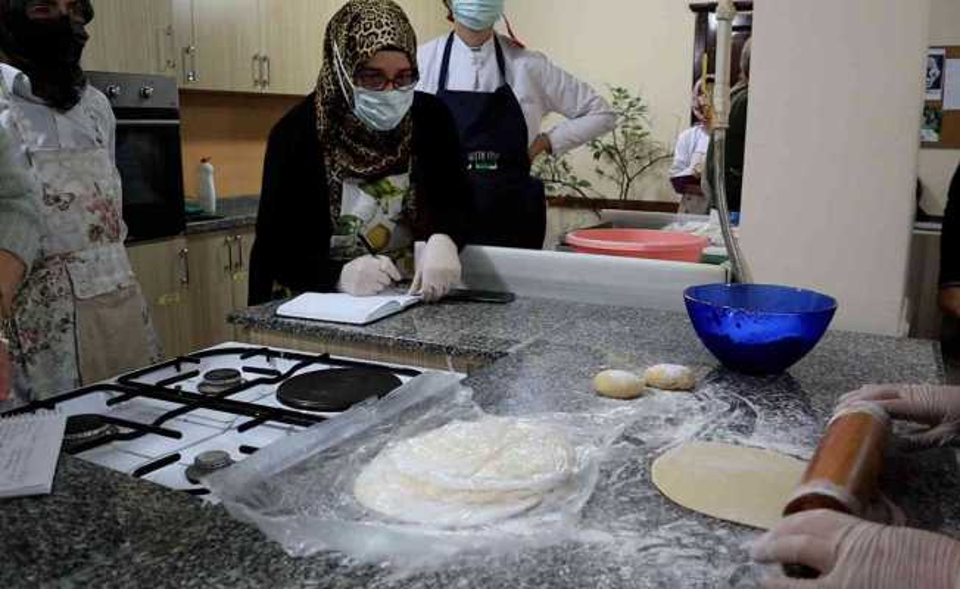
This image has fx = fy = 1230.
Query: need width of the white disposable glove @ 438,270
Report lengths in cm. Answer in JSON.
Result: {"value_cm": 9}
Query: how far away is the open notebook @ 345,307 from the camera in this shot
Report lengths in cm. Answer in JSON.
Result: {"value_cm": 230}
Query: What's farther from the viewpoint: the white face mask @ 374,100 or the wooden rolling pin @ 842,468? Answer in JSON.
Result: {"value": "white face mask"}
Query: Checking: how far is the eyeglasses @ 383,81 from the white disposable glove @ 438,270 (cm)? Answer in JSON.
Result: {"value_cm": 40}
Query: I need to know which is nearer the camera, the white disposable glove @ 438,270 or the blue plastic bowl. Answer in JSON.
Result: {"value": "blue plastic bowl"}
